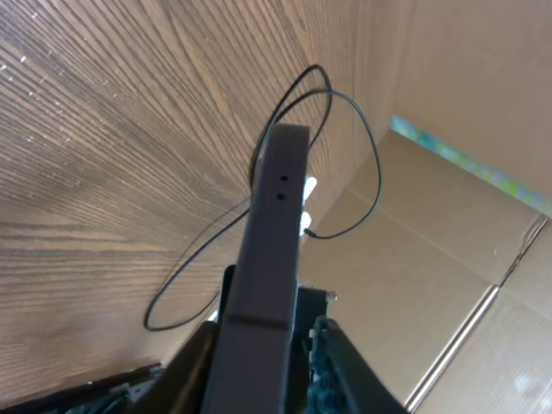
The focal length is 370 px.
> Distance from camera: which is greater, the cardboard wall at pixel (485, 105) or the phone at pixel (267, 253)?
the cardboard wall
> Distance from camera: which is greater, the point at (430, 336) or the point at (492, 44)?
the point at (430, 336)
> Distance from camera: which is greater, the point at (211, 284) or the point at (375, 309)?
the point at (375, 309)
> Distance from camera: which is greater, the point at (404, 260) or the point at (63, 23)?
the point at (404, 260)
